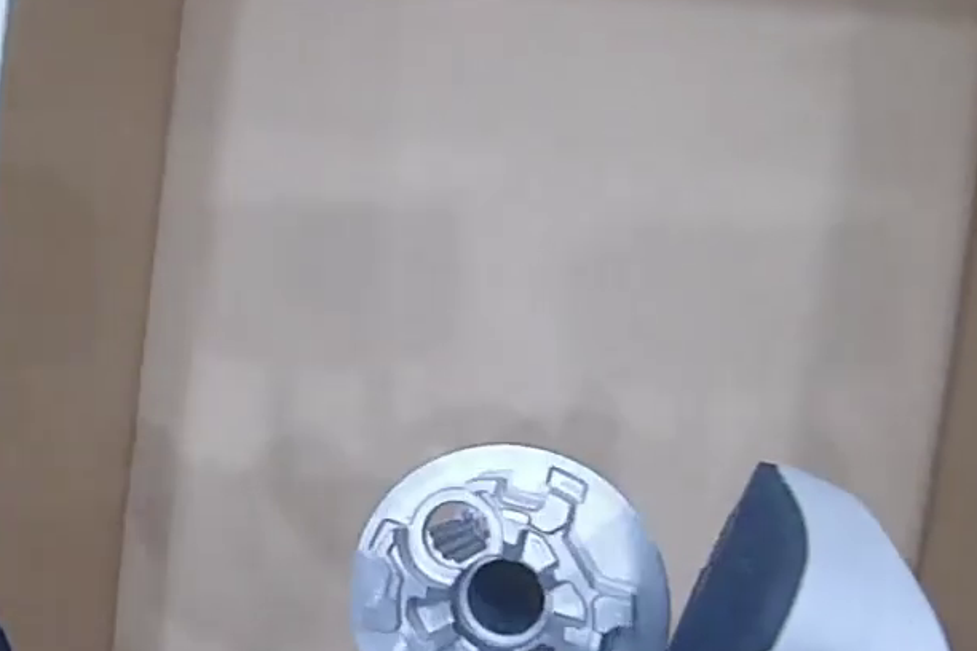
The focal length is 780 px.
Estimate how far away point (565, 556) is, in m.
0.102
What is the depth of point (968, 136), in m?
0.166
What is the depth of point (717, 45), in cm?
17.6
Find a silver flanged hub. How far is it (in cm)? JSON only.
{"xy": [506, 615], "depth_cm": 10.3}
